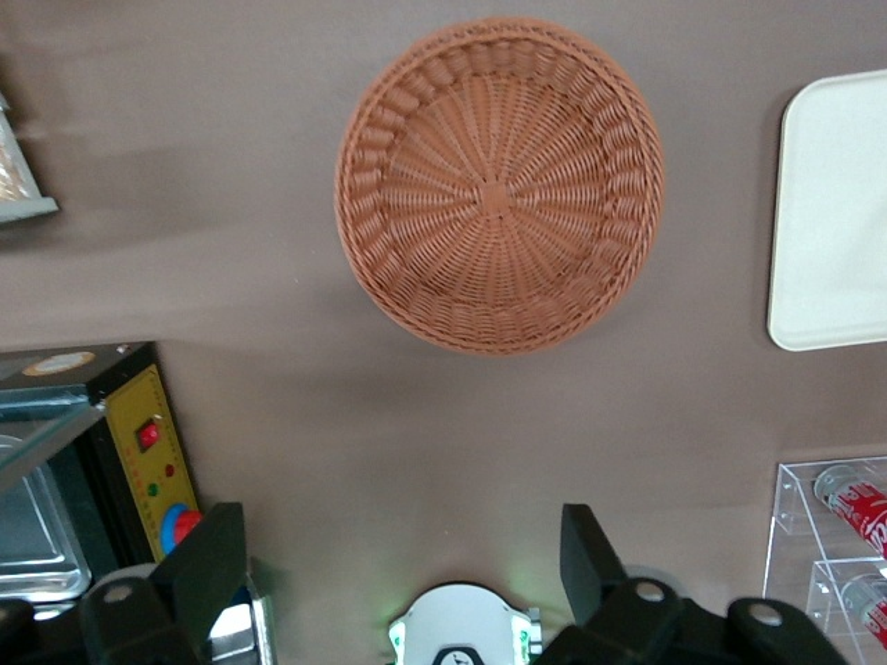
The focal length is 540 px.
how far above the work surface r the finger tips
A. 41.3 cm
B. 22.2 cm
A. 41.3 cm
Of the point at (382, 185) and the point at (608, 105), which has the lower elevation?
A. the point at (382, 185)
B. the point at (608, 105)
A. the point at (382, 185)
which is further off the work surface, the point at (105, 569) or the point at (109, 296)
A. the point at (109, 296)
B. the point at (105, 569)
B. the point at (105, 569)
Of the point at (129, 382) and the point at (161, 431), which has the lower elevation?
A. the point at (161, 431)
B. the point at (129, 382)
A. the point at (161, 431)
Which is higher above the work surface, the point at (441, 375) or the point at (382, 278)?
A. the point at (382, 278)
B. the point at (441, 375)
A. the point at (382, 278)
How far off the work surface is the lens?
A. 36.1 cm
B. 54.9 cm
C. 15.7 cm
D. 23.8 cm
B. 54.9 cm
